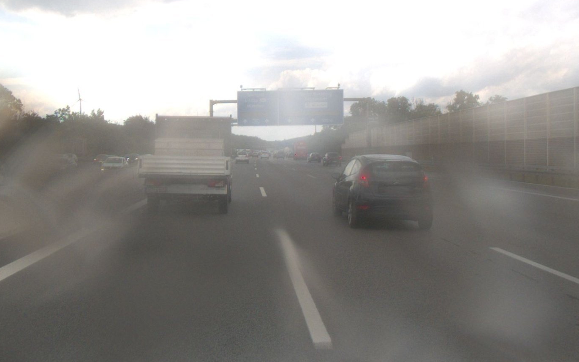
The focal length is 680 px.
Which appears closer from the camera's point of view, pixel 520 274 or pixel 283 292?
pixel 283 292

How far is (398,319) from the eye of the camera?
648 cm

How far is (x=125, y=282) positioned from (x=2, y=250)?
330cm

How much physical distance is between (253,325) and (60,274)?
331cm

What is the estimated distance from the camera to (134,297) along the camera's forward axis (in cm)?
724

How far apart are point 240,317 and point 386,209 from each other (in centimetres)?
617

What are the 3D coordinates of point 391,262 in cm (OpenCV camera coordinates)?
(145, 111, 985)

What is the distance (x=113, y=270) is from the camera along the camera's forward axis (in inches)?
345

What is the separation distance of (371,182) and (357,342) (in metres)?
6.75

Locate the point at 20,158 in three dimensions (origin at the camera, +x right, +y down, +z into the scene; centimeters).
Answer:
(-2586, -205, 6437)

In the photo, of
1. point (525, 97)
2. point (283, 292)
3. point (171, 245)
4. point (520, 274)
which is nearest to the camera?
point (283, 292)

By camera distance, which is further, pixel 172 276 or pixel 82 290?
pixel 172 276

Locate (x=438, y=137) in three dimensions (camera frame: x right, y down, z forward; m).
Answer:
(16.55, -4.63, 76.68)

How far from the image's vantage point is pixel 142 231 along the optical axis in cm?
1307

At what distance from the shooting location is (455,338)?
5.85 m

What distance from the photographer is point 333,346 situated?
5.57 m

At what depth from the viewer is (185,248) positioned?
10926 mm

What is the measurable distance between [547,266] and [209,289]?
16.3 ft

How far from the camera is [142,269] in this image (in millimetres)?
8909

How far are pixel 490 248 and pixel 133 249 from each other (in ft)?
19.2

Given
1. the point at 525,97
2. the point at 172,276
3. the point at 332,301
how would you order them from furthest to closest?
1. the point at 525,97
2. the point at 172,276
3. the point at 332,301

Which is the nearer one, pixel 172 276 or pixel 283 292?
pixel 283 292

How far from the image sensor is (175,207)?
14908mm
